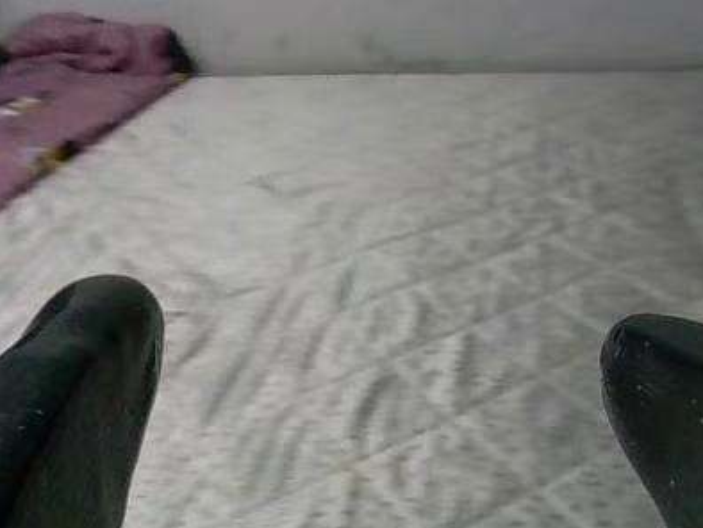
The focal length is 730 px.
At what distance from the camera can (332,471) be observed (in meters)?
0.581

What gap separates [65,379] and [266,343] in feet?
2.203

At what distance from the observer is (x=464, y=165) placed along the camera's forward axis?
106.9 centimetres

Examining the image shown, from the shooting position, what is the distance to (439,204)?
967 mm

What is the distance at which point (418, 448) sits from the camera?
59.5 centimetres

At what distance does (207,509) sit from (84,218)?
600 millimetres

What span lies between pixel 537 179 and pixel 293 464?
58.8cm

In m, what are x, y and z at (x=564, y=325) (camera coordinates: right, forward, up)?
(0.211, 0.721, -0.061)

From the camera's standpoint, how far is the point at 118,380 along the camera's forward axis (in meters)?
0.083

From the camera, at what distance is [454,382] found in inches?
26.05

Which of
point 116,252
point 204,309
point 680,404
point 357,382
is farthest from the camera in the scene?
point 116,252

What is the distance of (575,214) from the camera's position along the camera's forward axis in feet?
2.994

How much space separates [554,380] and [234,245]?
1.454 ft

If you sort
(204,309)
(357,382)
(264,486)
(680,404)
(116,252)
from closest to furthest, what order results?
(680,404) < (264,486) < (357,382) < (204,309) < (116,252)

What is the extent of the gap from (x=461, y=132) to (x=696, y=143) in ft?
1.147

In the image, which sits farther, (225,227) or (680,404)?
(225,227)

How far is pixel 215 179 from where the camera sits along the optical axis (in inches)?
43.53

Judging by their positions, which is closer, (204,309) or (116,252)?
(204,309)

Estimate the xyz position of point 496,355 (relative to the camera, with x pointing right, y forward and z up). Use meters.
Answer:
(0.138, 0.690, -0.088)

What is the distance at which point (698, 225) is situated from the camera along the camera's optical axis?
86.7 centimetres

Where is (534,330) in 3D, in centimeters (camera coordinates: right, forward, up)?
(18.1, 71.8, -6.7)

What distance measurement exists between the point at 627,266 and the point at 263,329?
0.405 metres
